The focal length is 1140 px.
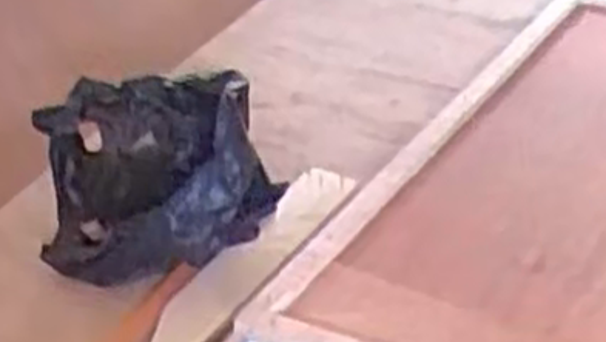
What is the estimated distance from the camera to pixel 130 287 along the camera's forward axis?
829mm

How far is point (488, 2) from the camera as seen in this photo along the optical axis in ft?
3.64

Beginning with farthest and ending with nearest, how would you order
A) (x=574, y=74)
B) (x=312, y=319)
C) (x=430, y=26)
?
(x=430, y=26) → (x=574, y=74) → (x=312, y=319)

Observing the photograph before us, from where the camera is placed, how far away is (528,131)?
89.0cm

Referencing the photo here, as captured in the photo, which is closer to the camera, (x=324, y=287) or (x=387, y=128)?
(x=324, y=287)

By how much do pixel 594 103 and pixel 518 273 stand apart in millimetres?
226

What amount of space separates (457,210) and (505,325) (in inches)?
4.83

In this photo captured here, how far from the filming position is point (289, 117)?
3.258ft

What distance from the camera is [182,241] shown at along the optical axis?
2.610 feet

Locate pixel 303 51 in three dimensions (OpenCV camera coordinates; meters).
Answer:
(0.000, -0.113, 1.092)

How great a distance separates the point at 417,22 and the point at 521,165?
271 millimetres

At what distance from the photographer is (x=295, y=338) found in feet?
2.40

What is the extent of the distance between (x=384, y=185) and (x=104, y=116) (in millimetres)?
230

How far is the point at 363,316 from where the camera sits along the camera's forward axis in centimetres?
75.4

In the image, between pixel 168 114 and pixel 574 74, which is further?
pixel 574 74

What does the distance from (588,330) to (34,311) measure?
37.9 centimetres

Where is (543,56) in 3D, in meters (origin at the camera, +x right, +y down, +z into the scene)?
(0.210, -0.100, 0.999)

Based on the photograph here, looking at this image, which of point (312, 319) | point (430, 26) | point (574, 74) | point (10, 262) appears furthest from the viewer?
point (430, 26)

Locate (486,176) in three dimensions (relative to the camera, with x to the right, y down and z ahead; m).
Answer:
(0.137, 0.004, 0.854)

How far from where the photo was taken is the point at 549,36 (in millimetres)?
1031

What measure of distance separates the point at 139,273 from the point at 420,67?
0.35 meters

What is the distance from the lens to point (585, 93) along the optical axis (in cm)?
94.6
